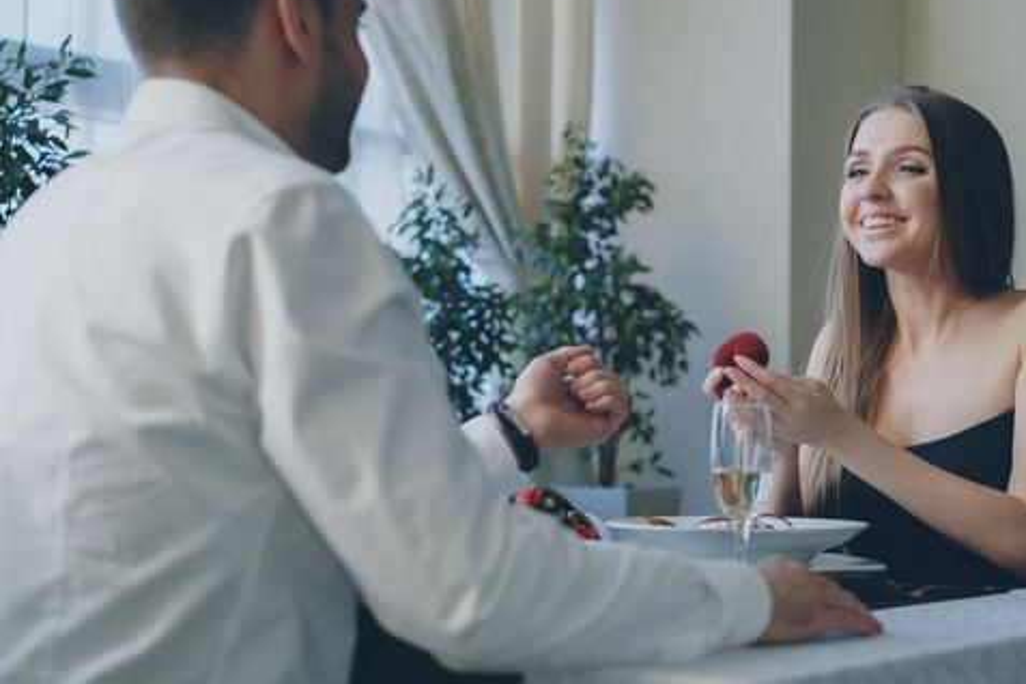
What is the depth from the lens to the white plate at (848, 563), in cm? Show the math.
Edges: (810, 566), (885, 566)
Actual size parallel to the image plane ≈ 8.4 cm
Size in the image = 885 − 810 = 75 px
Focal length ≈ 1570 px
Distance from the camera = focal length × actual size / size in the image = 1570 × 8.4 / 75 = 175.8 cm
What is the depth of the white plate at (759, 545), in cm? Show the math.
Edges: (606, 534), (861, 534)
Actual size parallel to the image plane ≈ 27.5 cm
Size in the image = 861 − 606 = 255 px
Distance from the camera = focal length × actual size / size in the image = 1570 × 27.5 / 255 = 169.3 cm
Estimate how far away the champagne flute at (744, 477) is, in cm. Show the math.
Edges: (740, 396), (740, 561)
Actual size parallel to the image plane ≈ 16.7 cm
Size in the image = 561 − 396 = 165 px
Distance from the camera = focal length × actual size / size in the image = 1570 × 16.7 / 165 = 158.9 cm
